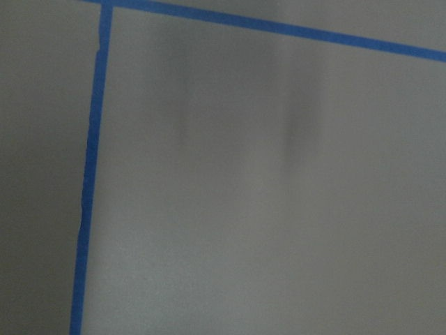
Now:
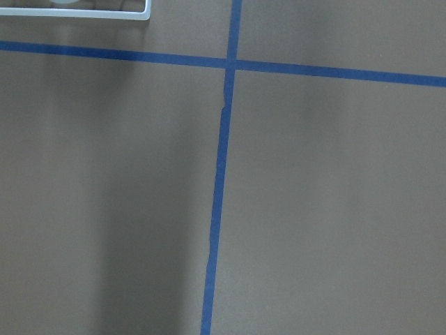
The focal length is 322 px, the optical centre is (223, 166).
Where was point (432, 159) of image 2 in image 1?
[325, 122]
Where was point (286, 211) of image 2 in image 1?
[171, 174]
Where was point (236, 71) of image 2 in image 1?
[115, 8]
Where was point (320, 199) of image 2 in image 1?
[208, 161]
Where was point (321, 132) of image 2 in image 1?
[211, 87]
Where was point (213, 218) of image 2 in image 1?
[85, 181]
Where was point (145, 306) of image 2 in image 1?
[2, 283]
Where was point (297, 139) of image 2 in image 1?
[184, 93]
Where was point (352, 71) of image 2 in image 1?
[247, 20]
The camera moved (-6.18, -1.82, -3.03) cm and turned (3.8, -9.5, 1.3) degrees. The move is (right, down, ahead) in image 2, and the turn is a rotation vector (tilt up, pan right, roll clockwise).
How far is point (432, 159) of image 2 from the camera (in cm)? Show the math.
Same point in image 1: (325, 122)
Lens distortion: small
Corrected for the turn = (325, 122) rotated by (-3.8, 9.5, -1.3) degrees = (386, 138)
Disparity in x = 386 - 432 = -46 px
Pixels from centre = 386 - 223 = 163 px
Depth = (focal length * move right - pixels from centre * move ahead) / disparity = (322 * (-6.18) - 163 * (-3.03)) / (-46) = (-1989.96 - (-493.89)) / (-46) = -1496.07 / (-46) = 32.5 cm
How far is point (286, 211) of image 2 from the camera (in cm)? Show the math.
Same point in image 1: (171, 174)
Lens distortion: small
Corrected for the turn = (171, 174) rotated by (-3.8, 9.5, -1.3) degrees = (225, 196)
Disparity in x = 225 - 286 = -61 px
Pixels from centre = 225 - 223 = 2 px
Depth = (focal length * move right - pixels from centre * move ahead) / disparity = (322 * (-6.18) - 2 * (-3.03)) / (-61) = (-1989.96 - (-6.06)) / (-61) = -1983.9 / (-61) = 32.5 cm
